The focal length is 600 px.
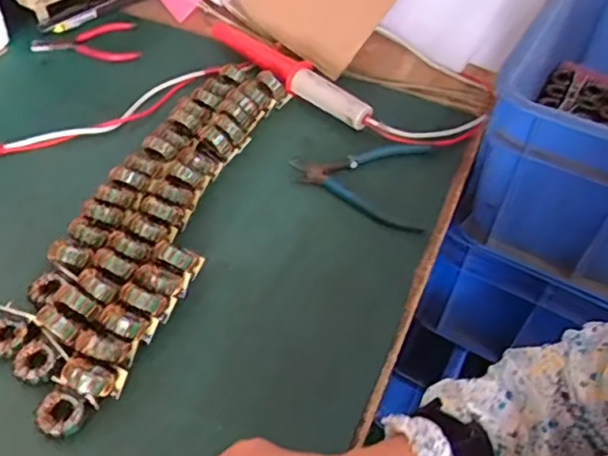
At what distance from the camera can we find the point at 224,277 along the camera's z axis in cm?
52.8

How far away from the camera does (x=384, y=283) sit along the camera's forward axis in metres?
0.533

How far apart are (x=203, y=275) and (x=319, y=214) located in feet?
0.411

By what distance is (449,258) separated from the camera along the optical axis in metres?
0.703

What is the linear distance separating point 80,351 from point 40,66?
41.7 cm

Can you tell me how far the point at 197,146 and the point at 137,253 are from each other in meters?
0.149

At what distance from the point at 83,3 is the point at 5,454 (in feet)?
1.961

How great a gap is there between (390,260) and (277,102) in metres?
0.237

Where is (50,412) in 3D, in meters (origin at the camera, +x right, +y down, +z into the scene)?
(-0.180, 0.131, 0.422)

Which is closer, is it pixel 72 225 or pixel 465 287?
pixel 72 225

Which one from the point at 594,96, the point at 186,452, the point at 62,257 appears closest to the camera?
the point at 186,452

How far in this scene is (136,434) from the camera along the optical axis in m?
0.430

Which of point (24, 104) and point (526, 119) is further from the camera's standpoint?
point (24, 104)

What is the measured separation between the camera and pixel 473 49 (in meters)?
1.068

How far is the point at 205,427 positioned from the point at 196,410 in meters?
0.015

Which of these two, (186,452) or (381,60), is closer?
(186,452)

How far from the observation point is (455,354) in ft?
2.628

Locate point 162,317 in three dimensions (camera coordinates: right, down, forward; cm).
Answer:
(-11.6, 7.4, 48.8)

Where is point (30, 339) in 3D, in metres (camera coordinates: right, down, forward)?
(-0.211, 0.086, 0.457)

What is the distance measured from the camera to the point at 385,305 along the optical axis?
52.0cm

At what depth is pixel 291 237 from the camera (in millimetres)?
553

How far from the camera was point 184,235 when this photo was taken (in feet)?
1.805

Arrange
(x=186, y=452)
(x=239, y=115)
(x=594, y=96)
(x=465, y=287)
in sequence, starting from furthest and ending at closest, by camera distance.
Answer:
(x=594, y=96)
(x=465, y=287)
(x=239, y=115)
(x=186, y=452)
